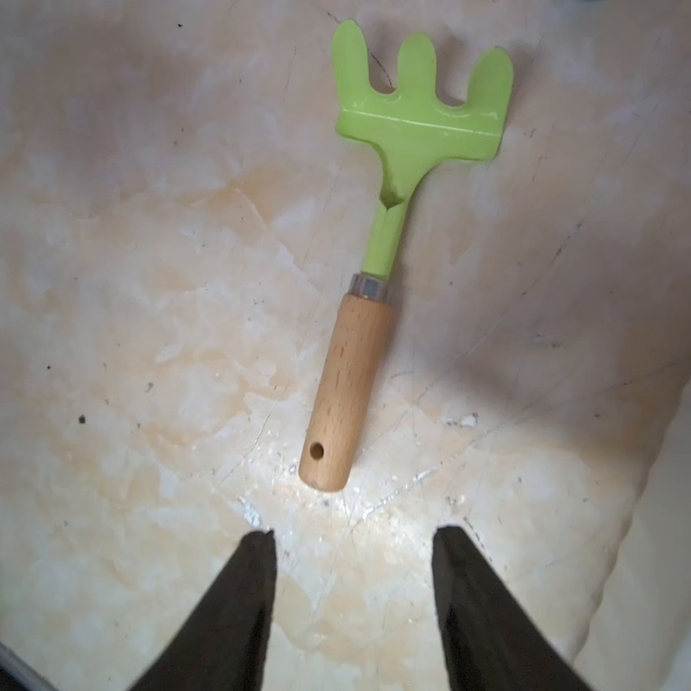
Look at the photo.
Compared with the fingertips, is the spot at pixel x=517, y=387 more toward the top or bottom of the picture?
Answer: The spot at pixel x=517, y=387 is nearer the top of the picture than the fingertips.
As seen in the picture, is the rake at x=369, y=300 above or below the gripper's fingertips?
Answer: In the picture, the rake at x=369, y=300 is above the gripper's fingertips.
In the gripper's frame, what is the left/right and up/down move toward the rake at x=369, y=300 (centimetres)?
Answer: You'd move 0.7 cm right and 2.9 cm up.
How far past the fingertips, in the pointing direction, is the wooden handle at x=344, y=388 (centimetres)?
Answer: Close to 7.4 cm.
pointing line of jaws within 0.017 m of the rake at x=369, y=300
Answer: No.
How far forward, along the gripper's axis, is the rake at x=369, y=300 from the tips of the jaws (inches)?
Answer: It's 3.6 in.
